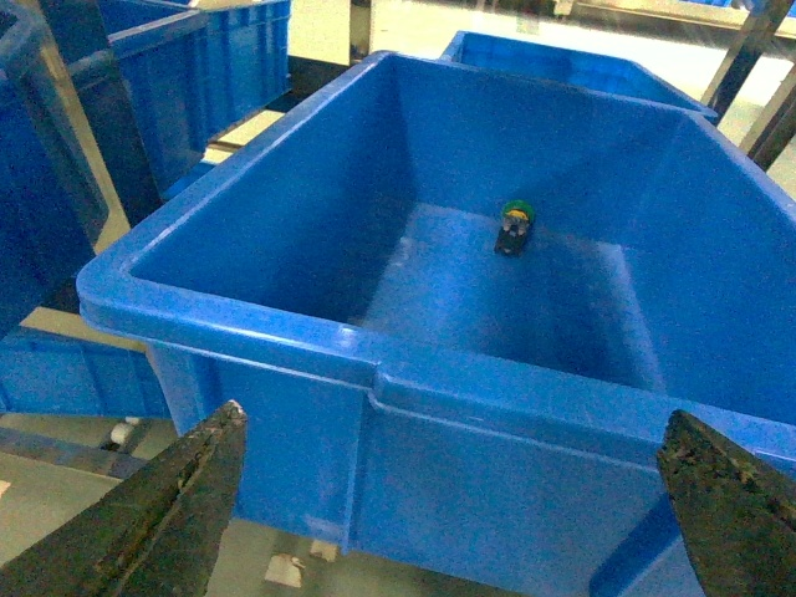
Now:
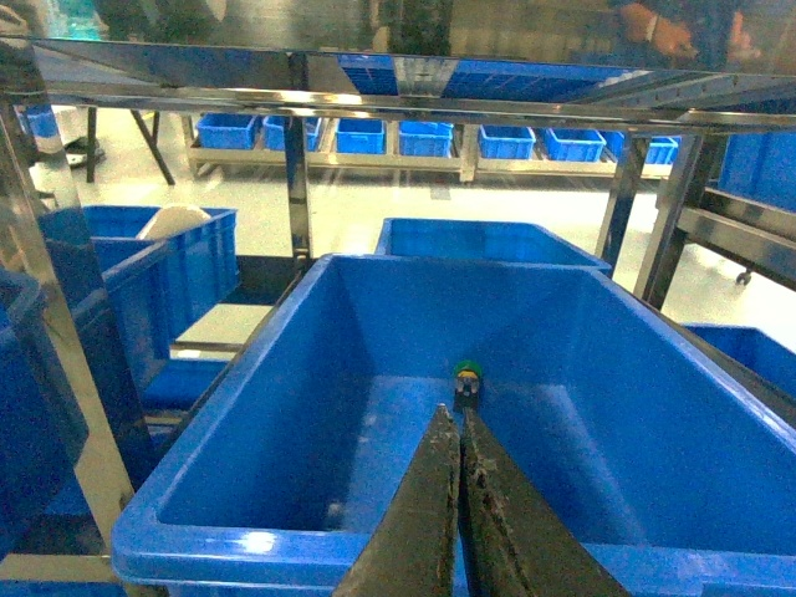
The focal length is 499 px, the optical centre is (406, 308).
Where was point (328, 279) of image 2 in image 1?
[380, 75]
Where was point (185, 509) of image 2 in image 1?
[166, 271]
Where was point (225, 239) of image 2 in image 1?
[277, 31]
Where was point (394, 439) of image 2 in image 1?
[426, 268]
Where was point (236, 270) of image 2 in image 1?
[287, 72]
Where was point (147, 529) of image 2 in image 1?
[114, 278]
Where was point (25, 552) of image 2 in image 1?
[51, 308]
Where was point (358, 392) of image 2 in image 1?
[397, 216]
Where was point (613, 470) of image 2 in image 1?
[654, 338]
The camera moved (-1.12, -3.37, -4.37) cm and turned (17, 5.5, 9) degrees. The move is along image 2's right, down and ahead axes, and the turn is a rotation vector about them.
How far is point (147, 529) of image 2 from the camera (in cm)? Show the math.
Match in image 1: (114, 278)
Lens distortion: small
Corrected for the turn = (114, 278) rotated by (-17, -5.5, -9) degrees = (42, 487)
Parallax in x = 42 - 147 = -105 px
Pixels from centre = 42 - 406 = -364 px
Depth = (focal length * move right - pixels from centre * move ahead) / parallax = (499 * (-1.12) - (-364) * (-4.37)) / (-105) = (-558.88 - 1590.68) / (-105) = -2149.56 / (-105) = 20.5 cm
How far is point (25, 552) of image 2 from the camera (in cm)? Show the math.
Match in image 1: (51, 308)
Lens distortion: small
Corrected for the turn = (51, 308) rotated by (-17, -5.5, -9) degrees = (-37, 536)
Parallax in x = -37 - 25 = -62 px
Pixels from centre = -37 - 406 = -443 px
Depth = (focal length * move right - pixels from centre * move ahead) / parallax = (499 * (-1.12) - (-443) * (-4.37)) / (-62) = (-558.88 - 1935.91) / (-62) = -2494.79 / (-62) = 40.2 cm
